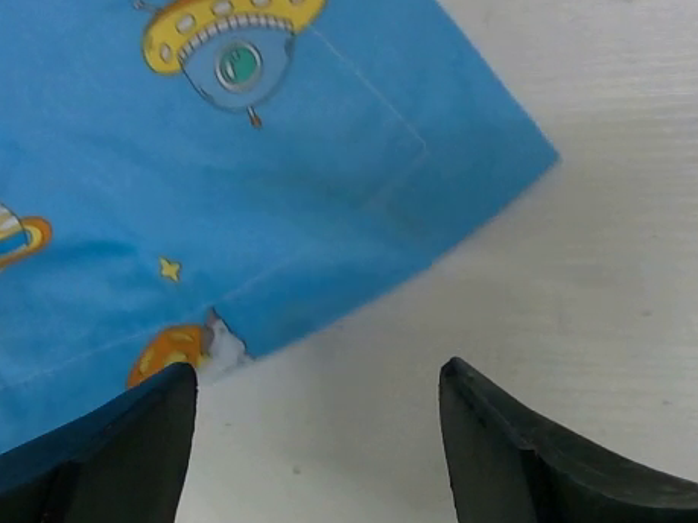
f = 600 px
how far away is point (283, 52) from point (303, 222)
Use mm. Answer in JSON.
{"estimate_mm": 53}

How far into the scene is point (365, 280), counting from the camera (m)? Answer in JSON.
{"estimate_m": 0.199}

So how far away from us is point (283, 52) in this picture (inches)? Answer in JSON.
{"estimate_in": 7.2}

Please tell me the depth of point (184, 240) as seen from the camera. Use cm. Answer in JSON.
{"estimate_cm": 21.7}

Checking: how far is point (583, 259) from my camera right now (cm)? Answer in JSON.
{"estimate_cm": 17.1}

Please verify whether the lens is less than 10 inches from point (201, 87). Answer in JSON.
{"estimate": true}

